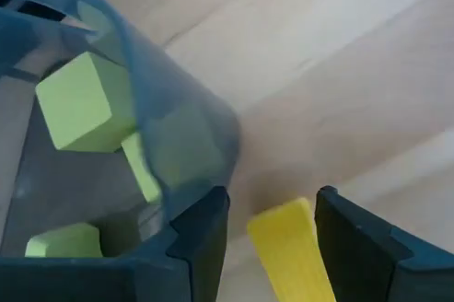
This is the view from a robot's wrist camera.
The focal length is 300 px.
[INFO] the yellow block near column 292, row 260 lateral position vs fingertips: right by 0.8 centimetres
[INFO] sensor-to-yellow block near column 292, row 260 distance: 10.6 centimetres
